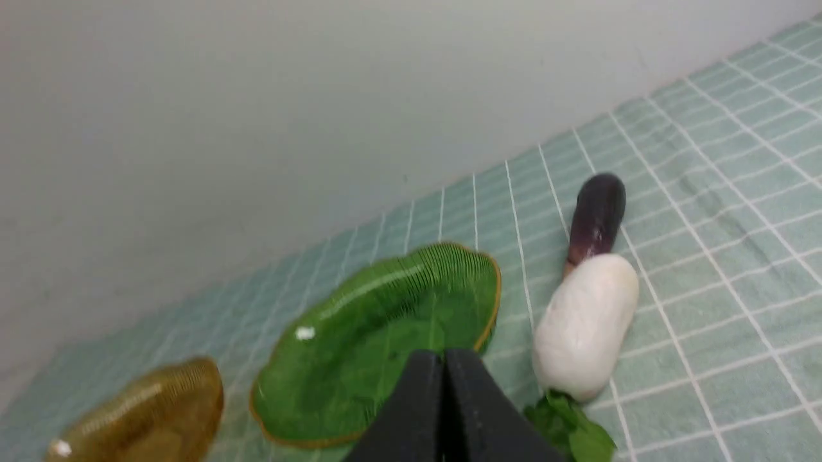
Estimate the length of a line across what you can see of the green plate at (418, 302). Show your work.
Actual size ≈ 24.3 cm
Opposite edges: (259, 423), (493, 259)
Size in pixels = sqrt((493 - 259)^2 + (423 - 259)^2) = 286 px
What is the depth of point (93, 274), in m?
0.91
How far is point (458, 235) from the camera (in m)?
0.68
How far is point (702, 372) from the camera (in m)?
0.37
